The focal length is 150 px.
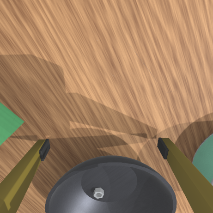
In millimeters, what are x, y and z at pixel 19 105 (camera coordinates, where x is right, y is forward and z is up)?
(-74, 123, 0)

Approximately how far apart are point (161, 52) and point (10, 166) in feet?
0.575

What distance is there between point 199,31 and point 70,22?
0.302 feet

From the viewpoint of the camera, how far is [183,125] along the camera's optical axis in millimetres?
136

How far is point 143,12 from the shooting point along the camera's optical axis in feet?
0.331

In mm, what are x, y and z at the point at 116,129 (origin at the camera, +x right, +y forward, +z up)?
(9, 135, -21)

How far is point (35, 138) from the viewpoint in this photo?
135 mm

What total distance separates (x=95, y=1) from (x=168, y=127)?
0.116 metres

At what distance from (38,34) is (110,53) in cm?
5.3

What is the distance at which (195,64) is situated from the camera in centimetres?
11.6

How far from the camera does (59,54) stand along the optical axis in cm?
10.9

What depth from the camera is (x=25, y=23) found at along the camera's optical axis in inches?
3.95

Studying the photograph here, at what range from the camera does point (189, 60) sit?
11.4 centimetres

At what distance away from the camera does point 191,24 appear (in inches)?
4.13

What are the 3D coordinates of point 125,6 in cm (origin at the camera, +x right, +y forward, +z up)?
(1.3, 9.9, 6.7)

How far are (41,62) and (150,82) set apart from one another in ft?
0.284

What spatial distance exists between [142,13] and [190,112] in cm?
9.1

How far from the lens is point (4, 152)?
14.0 centimetres
